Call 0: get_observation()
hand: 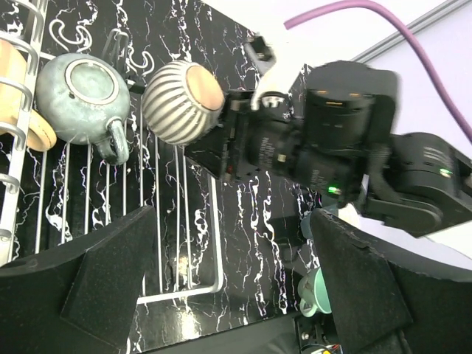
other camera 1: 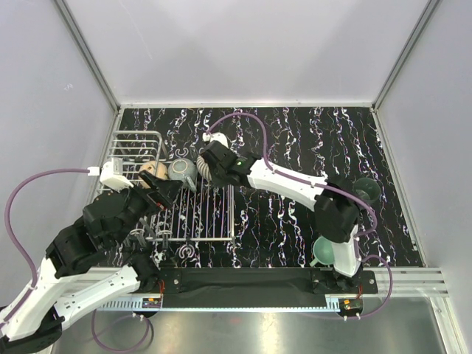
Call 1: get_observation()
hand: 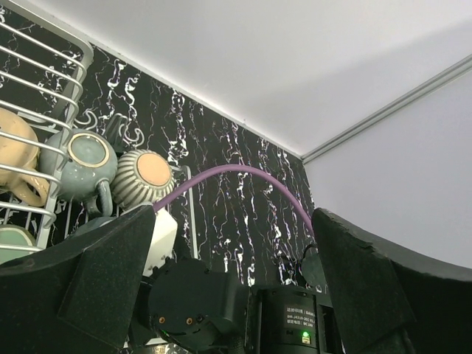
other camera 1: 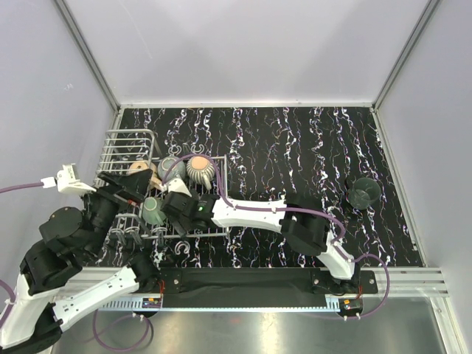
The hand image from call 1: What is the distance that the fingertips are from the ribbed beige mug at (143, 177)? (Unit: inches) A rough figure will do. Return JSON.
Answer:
{"value_in": 13}
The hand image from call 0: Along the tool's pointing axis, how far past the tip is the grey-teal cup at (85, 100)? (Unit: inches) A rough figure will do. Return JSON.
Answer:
{"value_in": 7}
